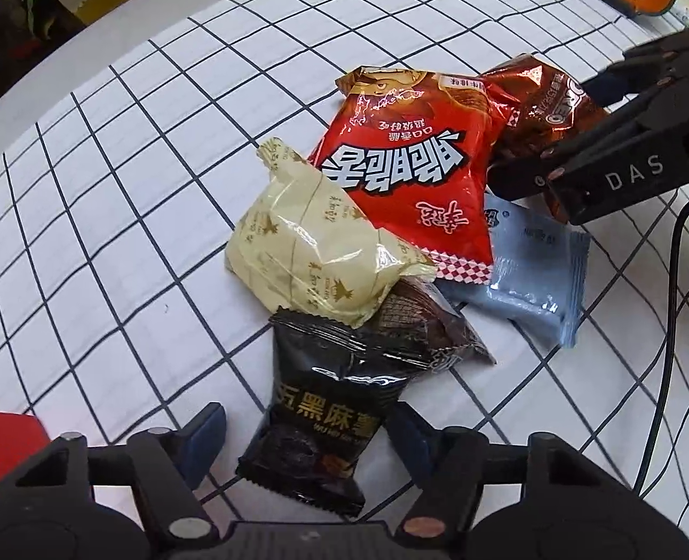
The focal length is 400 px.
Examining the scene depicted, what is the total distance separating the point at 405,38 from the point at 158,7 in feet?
0.675

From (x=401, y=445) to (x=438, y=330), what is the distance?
0.133 ft

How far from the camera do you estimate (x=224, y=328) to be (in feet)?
0.519

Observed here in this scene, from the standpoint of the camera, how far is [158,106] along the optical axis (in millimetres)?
204

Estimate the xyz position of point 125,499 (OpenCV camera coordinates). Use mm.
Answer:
(-93, 94, 134)

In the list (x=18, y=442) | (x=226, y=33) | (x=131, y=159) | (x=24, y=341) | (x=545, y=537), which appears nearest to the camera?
(x=545, y=537)

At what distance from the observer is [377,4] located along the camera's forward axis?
232 millimetres

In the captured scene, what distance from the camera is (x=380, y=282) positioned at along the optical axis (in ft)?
0.424

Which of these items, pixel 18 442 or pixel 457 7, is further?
pixel 457 7

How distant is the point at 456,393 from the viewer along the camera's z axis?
0.147m

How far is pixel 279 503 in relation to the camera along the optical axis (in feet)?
0.439

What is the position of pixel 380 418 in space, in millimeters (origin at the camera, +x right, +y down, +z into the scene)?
(13, 46, 129)

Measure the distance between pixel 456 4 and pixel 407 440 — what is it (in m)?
0.285

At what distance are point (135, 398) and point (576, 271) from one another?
20.1 cm

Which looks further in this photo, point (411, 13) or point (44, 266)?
point (411, 13)

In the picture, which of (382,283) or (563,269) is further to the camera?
(563,269)

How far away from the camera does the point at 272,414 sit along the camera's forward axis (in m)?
0.130

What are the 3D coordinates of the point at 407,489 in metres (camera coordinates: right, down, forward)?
(0.025, 0.078, 0.135)

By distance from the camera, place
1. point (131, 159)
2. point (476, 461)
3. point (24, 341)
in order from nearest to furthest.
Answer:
1. point (476, 461)
2. point (24, 341)
3. point (131, 159)

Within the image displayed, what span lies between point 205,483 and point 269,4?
0.980 feet

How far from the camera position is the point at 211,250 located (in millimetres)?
170

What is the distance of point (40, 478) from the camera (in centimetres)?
5.9
